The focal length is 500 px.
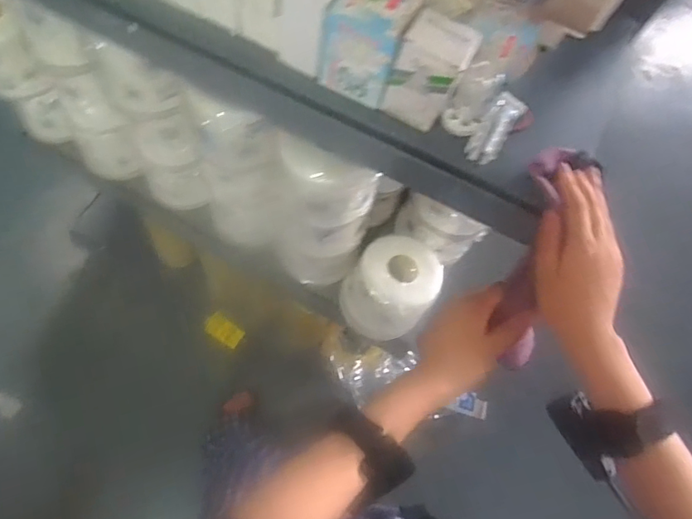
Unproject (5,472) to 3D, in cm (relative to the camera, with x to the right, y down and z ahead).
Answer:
(-93.6, 58.2, 131.1)

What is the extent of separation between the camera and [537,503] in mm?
617

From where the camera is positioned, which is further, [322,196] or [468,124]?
[322,196]

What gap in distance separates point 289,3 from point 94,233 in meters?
1.16

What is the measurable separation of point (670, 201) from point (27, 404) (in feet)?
6.34

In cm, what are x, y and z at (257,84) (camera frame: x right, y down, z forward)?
(-9.2, -18.0, 50.3)

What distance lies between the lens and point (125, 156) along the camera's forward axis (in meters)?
0.87

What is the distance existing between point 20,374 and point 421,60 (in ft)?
6.16

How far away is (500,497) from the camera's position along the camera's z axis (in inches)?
24.94

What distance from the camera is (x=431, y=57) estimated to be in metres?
0.39

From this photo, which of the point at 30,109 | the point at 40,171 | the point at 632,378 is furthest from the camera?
the point at 40,171

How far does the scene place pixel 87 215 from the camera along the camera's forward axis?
1310mm

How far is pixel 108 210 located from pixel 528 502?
1.18 meters

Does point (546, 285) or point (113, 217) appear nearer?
point (546, 285)

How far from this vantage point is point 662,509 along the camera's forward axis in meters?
0.40

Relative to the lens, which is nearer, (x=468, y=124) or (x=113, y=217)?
(x=468, y=124)

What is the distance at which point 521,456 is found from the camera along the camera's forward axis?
63.4 centimetres

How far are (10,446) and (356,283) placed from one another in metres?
1.18

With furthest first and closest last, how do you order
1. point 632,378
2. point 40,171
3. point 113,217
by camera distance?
point 40,171, point 113,217, point 632,378

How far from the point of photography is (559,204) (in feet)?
1.44

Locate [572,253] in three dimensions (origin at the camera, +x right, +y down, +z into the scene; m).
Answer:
(0.186, -0.006, 0.434)

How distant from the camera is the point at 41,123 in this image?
911 mm

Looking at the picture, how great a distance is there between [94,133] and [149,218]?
0.26 meters
